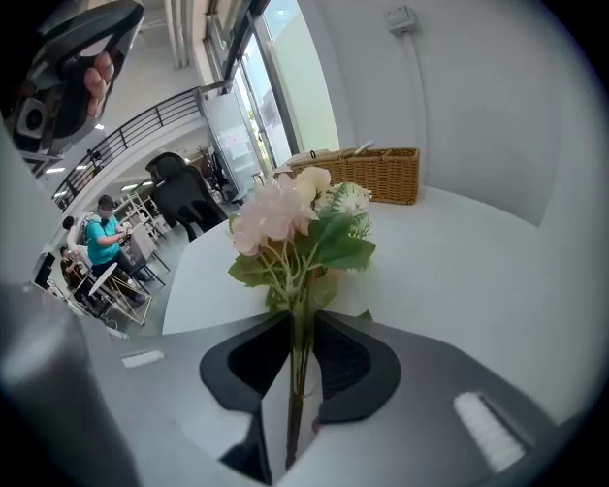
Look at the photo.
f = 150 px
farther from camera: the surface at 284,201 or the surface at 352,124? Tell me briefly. The farther one is the surface at 352,124.
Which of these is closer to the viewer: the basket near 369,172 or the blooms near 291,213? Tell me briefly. The blooms is nearer the lens.
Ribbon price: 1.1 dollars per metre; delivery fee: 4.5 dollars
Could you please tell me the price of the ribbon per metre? The ribbon costs 1.1 dollars per metre.
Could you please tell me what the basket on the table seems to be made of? Woven wicker or rattan
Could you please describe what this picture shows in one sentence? A gripper with black fingers holds a small bunch of pale pink and white flowers by the stems over a white table, with a brown basket behind it and people in the background on the left.
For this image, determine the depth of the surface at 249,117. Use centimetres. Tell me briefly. Around 214.5 centimetres.
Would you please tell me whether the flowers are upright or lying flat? Upright
